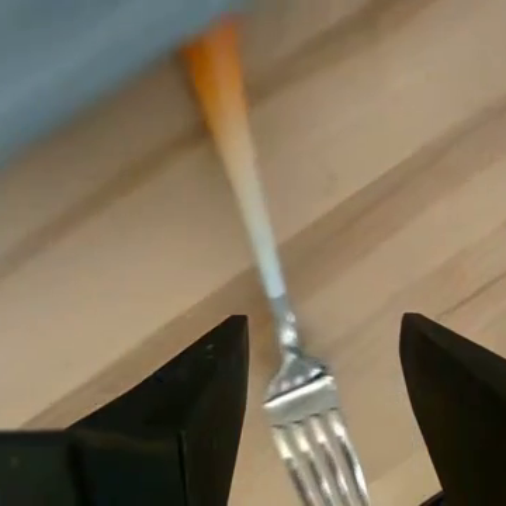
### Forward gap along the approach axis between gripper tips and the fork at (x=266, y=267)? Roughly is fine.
4 centimeters

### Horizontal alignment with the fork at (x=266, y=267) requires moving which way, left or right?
Left

